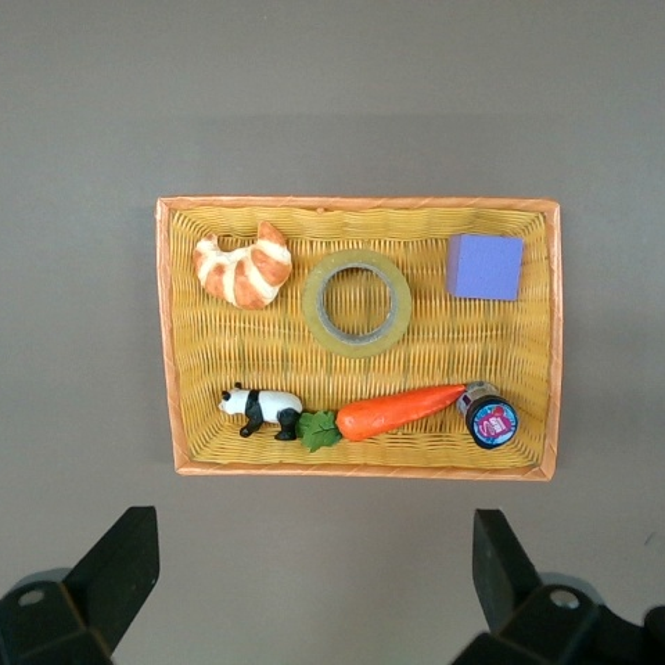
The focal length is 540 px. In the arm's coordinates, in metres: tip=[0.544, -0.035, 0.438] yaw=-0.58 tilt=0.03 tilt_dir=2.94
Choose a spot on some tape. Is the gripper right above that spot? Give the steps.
Tape: pixel (349, 345)
Where the gripper would land: (350, 356)
Error right in the image: about 0.000 m
Error up in the image: about 0.016 m
Image right, in the arm's axes = (cos(yaw), sin(yaw)) = (cos(-0.58), sin(-0.58)) = (0.836, -0.548)
Image up, in the arm's axes = (-sin(yaw), cos(yaw)) = (0.548, 0.836)
Move = error right * image right + error up * image up = 0.000 * (0.836, -0.548) + 0.016 * (0.548, 0.836) = (0.009, 0.013) m
Goal = tip + move = (0.544, -0.035) + (0.009, 0.013) = (0.553, -0.022) m
Distance to move = sqrt(0.009^2 + 0.013^2) = 0.016 m
Lined up (within 0.02 m)? 0.016 < 0.02, so yes
